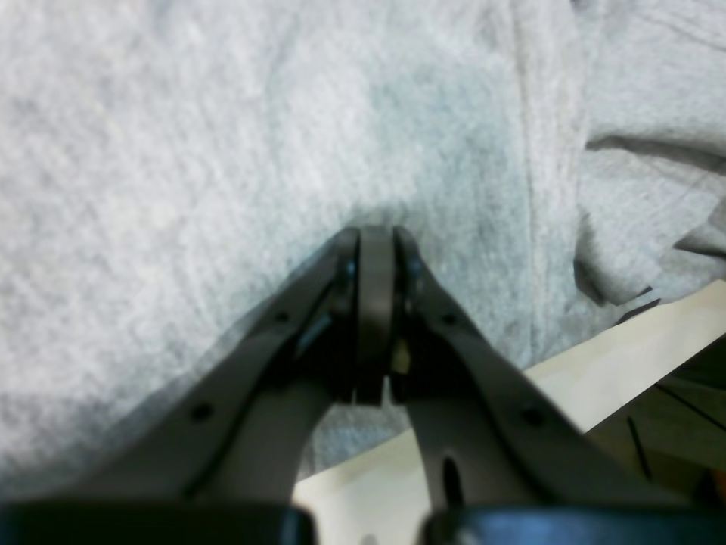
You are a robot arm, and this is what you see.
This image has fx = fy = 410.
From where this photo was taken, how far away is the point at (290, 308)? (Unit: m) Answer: about 0.089 meters
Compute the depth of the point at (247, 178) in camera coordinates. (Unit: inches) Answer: about 4.5 inches
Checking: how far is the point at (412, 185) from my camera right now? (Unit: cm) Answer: about 13.1 centimeters
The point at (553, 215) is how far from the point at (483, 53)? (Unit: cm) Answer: about 6.1 centimeters
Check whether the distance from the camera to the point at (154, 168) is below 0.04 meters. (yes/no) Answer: no
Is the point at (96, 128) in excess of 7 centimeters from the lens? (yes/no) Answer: yes
